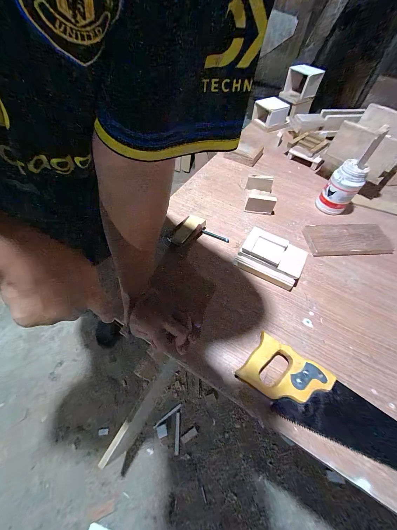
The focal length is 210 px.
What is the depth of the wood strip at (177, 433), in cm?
90.8
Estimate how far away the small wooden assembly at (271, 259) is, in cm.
49.5
